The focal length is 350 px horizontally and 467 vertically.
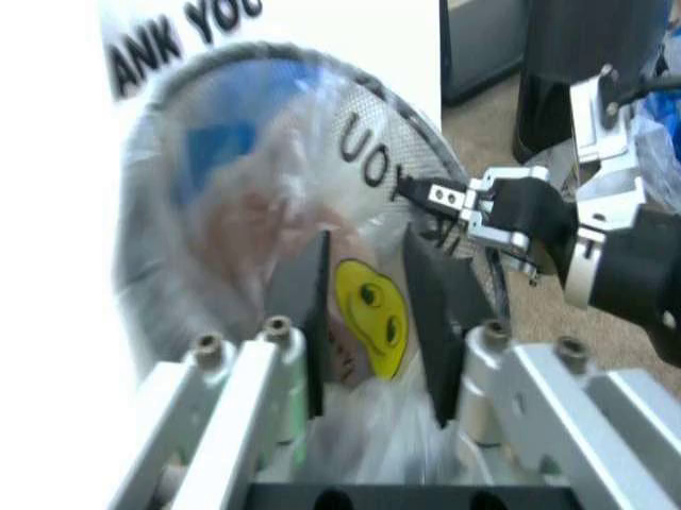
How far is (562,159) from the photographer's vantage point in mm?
659

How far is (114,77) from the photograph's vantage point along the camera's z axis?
1.115 feet

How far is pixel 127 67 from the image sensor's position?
0.344 m

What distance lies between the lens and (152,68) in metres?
0.356

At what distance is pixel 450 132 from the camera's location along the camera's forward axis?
960mm

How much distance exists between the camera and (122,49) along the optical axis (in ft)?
1.106

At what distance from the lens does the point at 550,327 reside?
583mm

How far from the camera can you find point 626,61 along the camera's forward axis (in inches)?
23.08

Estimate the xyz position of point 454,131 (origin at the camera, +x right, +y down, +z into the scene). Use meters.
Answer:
(0.321, -0.260, 0.958)

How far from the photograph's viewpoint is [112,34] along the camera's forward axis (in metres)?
0.329
